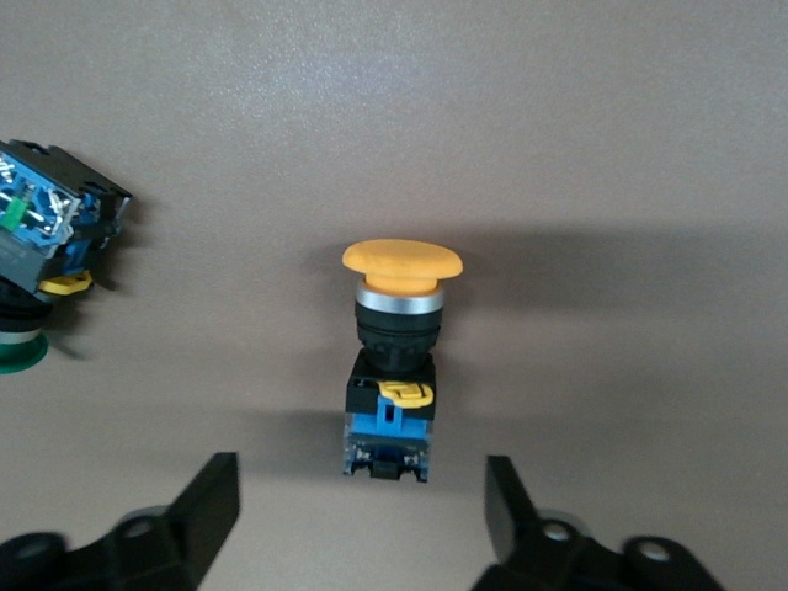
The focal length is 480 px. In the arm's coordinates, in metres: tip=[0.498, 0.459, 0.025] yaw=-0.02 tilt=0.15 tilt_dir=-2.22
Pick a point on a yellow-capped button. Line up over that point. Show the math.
Yellow-capped button: at (397, 371)
Spot straight below the gripper: (365, 470)
Offset right in the image ≈ 0.011 m
Offset up in the image ≈ 0.035 m
Image right, in the arm's axes = (cos(yaw), sin(yaw)) = (cos(-0.02), sin(-0.02)) = (1.000, -0.020)
Image up, in the arm's axes = (-sin(yaw), cos(yaw)) = (0.020, 1.000)
Move = offset right * image right + offset up * image up = 0.011 * (1.000, -0.020) + 0.035 * (0.020, 1.000) = (0.012, 0.035) m
New position = tip + move = (0.498, 0.459) + (0.012, 0.035) = (0.510, 0.494) m
Distance to move = sqrt(0.012^2 + 0.035^2) = 0.037 m
Lined up before the move (within 0.02 m)? 0.037 >= 0.02, so no
